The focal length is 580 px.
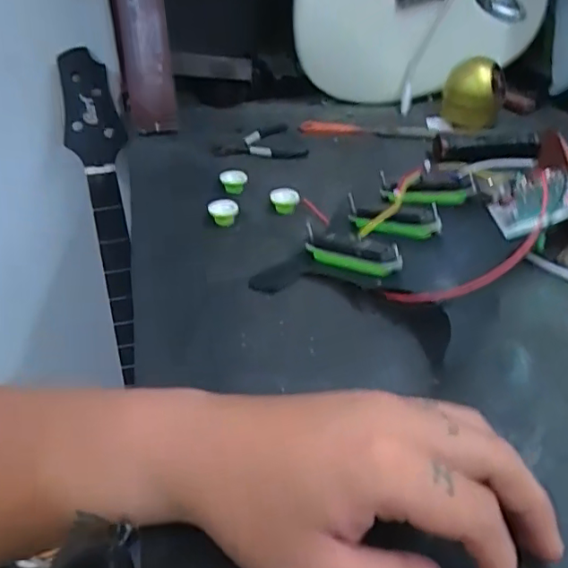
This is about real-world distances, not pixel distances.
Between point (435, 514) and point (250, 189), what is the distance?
1.299ft

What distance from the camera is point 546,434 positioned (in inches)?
12.69

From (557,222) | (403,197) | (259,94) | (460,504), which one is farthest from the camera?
(259,94)

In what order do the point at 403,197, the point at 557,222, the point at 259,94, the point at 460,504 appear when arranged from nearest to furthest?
the point at 460,504, the point at 557,222, the point at 403,197, the point at 259,94

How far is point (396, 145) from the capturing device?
664 mm

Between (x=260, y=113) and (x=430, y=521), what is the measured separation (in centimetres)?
64.2

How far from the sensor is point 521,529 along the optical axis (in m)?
0.25

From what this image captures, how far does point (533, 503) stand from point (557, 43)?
66.6 centimetres

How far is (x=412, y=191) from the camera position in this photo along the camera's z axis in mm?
499

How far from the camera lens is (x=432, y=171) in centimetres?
49.4

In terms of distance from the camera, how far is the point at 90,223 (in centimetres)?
75.8

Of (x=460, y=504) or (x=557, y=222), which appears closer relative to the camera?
(x=460, y=504)

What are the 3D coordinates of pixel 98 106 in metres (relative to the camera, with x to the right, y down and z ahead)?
(-0.237, -0.227, 0.736)

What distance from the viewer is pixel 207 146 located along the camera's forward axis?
2.201ft

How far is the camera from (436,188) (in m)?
0.50

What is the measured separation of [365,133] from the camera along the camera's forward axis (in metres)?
0.66

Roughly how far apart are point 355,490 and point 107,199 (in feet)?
2.05

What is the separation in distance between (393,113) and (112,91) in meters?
0.37

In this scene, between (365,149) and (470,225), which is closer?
(470,225)

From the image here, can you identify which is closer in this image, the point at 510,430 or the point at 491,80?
the point at 510,430

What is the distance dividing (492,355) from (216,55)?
1.725 feet

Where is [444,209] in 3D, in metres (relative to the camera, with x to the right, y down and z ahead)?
(0.135, -0.063, 0.487)

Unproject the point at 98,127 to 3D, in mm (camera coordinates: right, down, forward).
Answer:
(-235, -199, 734)
